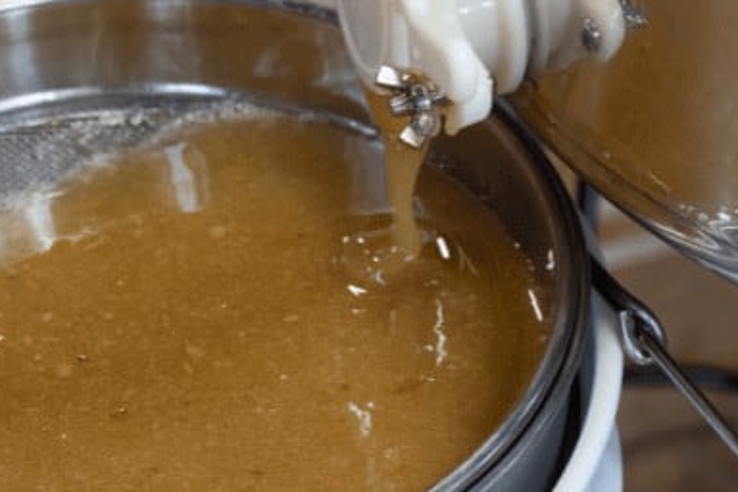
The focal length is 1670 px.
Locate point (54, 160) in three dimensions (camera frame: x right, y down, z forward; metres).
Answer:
(-0.15, -0.04, 0.82)

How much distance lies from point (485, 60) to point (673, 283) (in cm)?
64

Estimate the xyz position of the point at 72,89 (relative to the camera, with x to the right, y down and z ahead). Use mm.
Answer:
(-150, -79, 841)

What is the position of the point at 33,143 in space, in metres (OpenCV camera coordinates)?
(-0.17, -0.05, 0.82)

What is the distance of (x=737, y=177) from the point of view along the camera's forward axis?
1.90ft

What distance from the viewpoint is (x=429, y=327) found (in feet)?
2.31

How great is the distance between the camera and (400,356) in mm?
687

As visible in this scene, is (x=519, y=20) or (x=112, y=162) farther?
(x=112, y=162)

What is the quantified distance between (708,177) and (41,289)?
1.00 feet

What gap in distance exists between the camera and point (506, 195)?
2.47 feet

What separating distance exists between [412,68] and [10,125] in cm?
30

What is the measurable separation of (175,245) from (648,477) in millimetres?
450

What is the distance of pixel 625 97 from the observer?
23.7 inches

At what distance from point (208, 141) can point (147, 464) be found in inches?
9.2

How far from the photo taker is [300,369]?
2.22 feet

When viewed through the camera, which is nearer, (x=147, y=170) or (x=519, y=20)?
(x=519, y=20)

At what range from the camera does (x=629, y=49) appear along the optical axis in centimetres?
59

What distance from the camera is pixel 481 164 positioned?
30.3 inches

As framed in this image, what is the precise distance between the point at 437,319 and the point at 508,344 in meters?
0.03

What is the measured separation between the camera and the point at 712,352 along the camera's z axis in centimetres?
119

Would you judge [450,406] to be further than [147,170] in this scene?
No
